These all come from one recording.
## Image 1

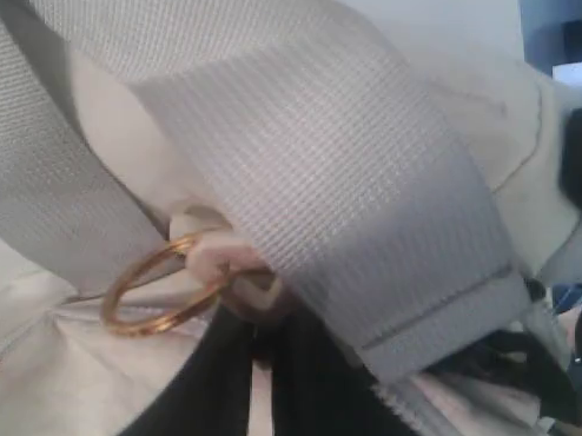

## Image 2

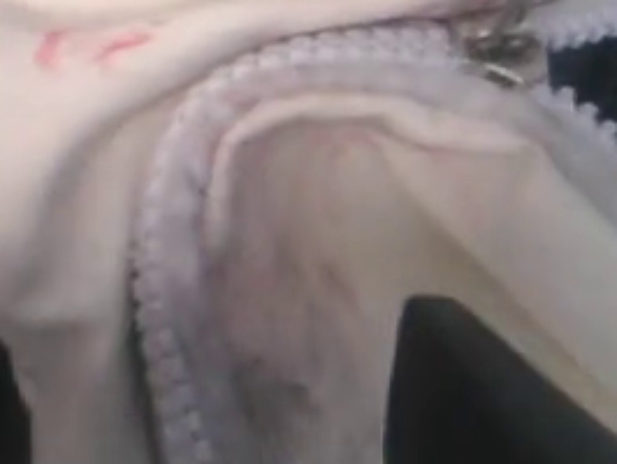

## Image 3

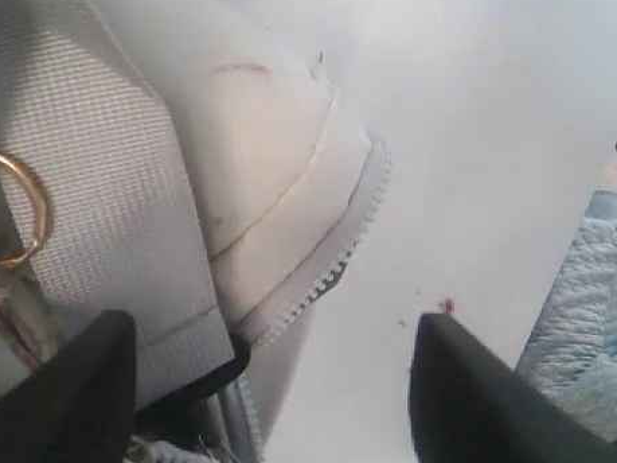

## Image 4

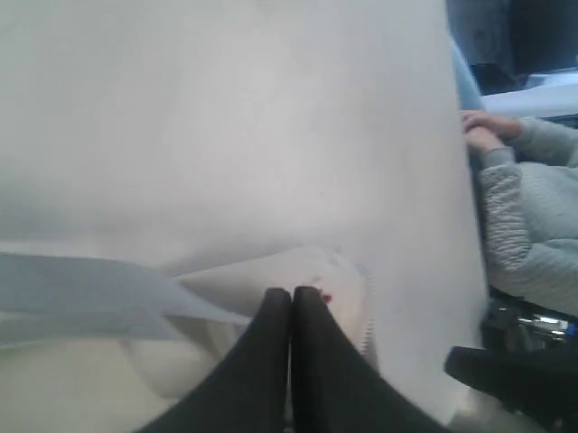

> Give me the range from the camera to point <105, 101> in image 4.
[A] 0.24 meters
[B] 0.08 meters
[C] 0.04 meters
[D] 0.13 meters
A
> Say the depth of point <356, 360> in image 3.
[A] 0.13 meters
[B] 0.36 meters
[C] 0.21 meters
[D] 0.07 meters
B
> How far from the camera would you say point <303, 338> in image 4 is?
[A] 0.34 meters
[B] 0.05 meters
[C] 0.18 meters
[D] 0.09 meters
D
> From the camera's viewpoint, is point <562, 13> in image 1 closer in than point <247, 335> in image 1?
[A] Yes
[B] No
B
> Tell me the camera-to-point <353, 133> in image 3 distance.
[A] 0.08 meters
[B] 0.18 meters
B
